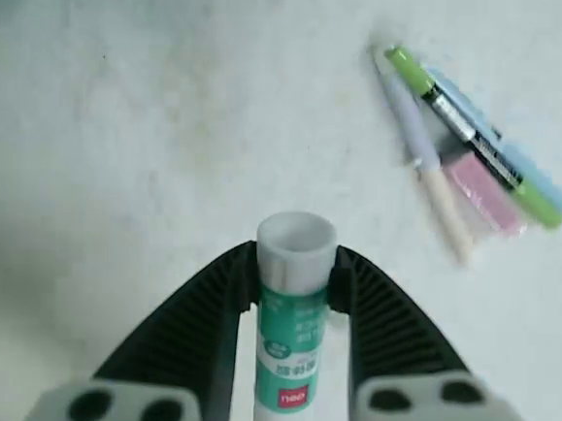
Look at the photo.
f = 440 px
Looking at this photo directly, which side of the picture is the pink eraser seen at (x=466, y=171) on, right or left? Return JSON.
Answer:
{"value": "right"}
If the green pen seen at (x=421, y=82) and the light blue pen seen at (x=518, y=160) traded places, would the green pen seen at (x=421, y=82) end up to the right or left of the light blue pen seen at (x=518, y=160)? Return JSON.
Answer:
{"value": "right"}
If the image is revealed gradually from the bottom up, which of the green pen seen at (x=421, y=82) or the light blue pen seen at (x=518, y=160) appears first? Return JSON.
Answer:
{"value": "the light blue pen"}
